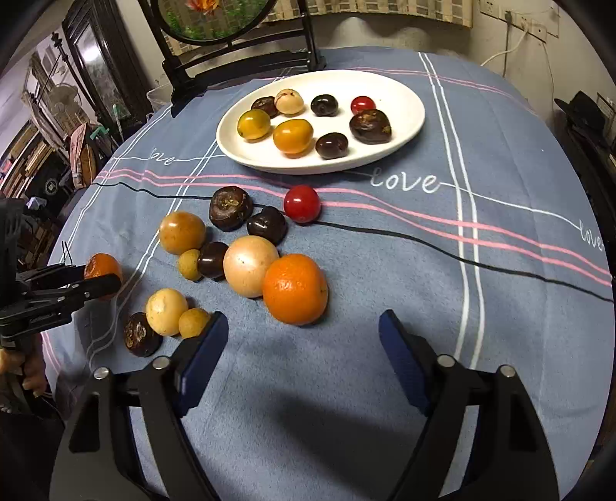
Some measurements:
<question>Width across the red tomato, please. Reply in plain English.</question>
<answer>roughly 32 mm</answer>
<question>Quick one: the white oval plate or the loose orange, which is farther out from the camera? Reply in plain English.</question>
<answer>The white oval plate, I'd say.</answer>
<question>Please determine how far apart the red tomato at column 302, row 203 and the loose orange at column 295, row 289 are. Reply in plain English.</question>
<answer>Roughly 78 mm.</answer>
